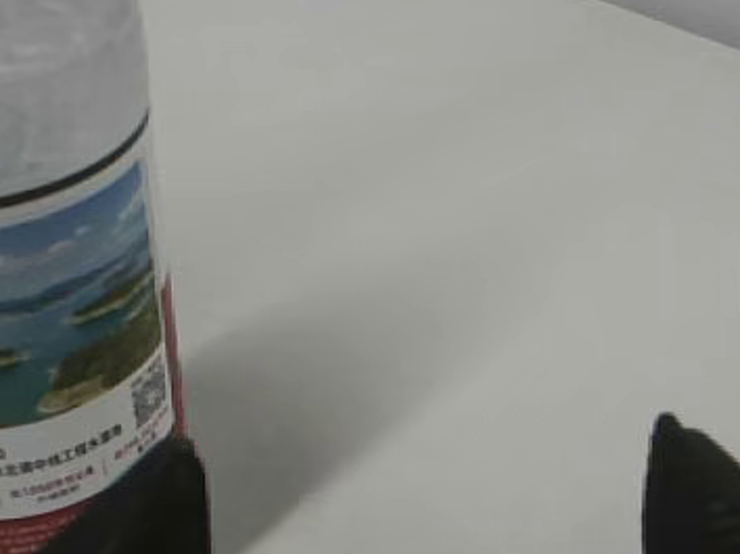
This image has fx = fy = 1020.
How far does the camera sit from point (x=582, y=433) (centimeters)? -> ~29.5 centimeters
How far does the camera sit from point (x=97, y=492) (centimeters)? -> ~20.2 centimeters
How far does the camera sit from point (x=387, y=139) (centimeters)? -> ~41.6 centimeters
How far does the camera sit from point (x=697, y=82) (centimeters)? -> ~46.8 centimeters
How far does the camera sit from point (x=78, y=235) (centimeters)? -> ~16.9 centimeters
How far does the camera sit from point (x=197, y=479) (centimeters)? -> ~11.2 centimeters
